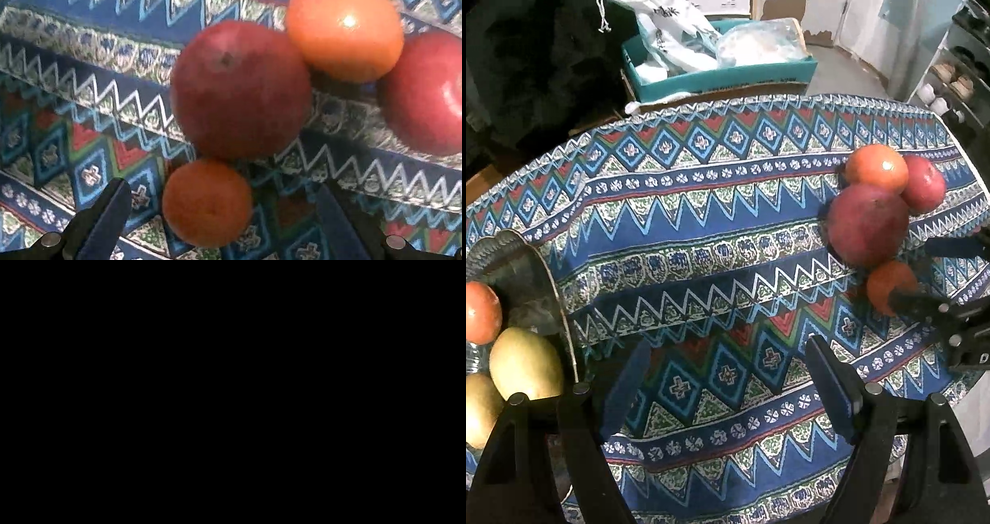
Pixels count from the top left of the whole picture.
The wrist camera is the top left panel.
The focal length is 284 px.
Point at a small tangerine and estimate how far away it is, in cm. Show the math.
Position in the image: (207, 202)
Edges: (162, 195), (253, 211)
Size in pixels = √((253 − 162)² + (211 − 195)²) = 92 px
Physical size ≈ 4.3 cm
Depth = focal length × physical size / size in pixels = 284 × 4.3 / 92 = 13.3 cm
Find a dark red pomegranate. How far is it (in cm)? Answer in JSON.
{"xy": [240, 89], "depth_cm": 11.4}
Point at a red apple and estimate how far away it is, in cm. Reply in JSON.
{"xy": [436, 93], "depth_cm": 11.0}
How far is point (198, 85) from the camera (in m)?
0.12
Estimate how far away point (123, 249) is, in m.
0.15
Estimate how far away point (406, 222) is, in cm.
13.9
